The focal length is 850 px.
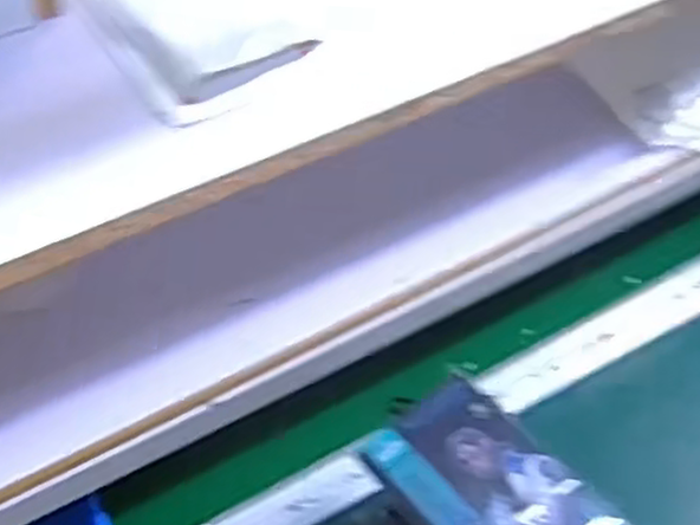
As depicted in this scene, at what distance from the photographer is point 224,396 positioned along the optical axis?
2.013 ft

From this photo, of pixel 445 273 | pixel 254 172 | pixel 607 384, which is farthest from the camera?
pixel 607 384

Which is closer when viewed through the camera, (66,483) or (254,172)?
(254,172)

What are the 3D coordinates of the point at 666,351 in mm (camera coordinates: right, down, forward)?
(315, 87, 994)

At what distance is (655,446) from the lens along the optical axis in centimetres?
101.9

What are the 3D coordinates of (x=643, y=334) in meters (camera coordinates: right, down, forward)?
(0.287, 0.067, 0.968)

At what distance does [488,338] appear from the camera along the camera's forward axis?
0.907 metres

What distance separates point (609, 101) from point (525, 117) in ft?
0.243

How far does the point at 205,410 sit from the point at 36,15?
1.022ft

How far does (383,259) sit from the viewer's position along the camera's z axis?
2.218 feet

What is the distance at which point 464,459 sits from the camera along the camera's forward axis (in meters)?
0.601

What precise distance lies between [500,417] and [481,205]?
18.2 cm

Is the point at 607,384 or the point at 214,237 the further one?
the point at 607,384

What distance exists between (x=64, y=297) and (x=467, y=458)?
0.286 m

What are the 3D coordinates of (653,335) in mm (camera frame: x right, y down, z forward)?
(298, 69, 976)

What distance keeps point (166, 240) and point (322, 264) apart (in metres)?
0.125

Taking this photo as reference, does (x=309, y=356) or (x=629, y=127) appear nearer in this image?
(x=309, y=356)

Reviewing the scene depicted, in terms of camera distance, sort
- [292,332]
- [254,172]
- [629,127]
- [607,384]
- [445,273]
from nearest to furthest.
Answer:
[254,172]
[292,332]
[445,273]
[629,127]
[607,384]

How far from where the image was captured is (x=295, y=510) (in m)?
0.791

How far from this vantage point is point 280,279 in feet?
2.103

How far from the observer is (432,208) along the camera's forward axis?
2.312 ft

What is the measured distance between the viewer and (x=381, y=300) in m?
0.663

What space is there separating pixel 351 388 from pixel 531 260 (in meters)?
0.220
